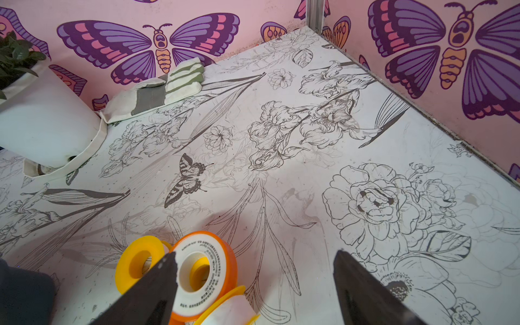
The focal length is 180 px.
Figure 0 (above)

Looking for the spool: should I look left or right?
left
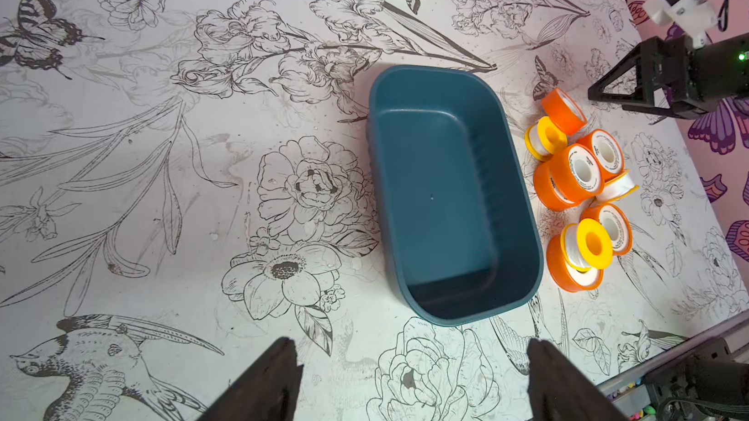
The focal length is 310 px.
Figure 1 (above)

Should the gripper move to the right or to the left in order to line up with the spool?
right
